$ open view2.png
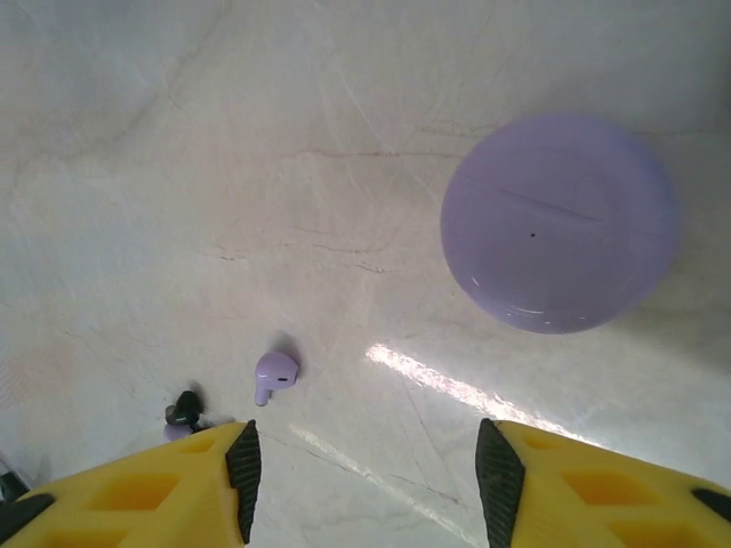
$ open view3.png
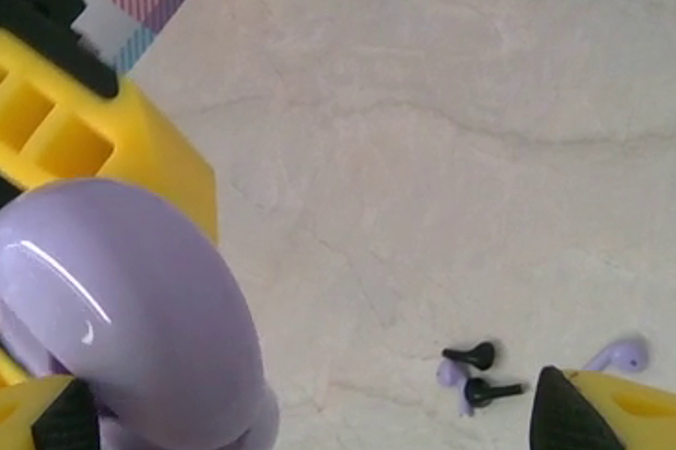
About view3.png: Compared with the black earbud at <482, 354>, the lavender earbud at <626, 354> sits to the right in the photo.
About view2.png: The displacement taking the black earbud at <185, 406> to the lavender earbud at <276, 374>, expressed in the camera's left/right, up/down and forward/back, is 2.1 inches right, 1.0 inches up and 1.9 inches back.
